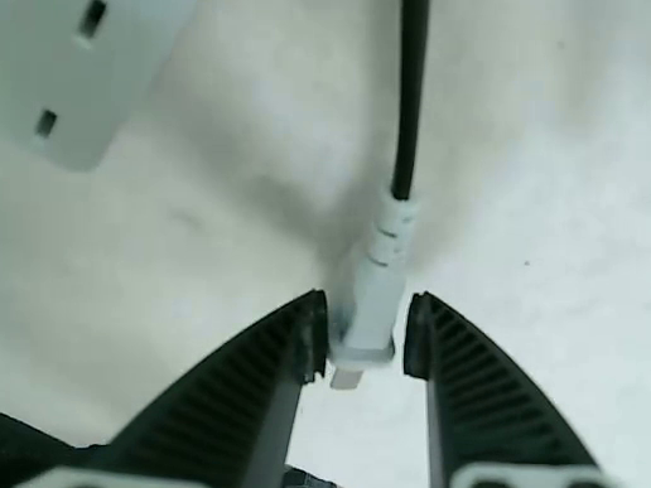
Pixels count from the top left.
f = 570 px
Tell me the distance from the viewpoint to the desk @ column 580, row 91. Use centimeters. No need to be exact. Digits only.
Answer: 9
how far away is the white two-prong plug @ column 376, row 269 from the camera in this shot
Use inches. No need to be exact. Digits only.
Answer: 4
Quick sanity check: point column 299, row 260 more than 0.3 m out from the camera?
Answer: No.
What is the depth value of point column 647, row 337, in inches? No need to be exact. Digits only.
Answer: 5
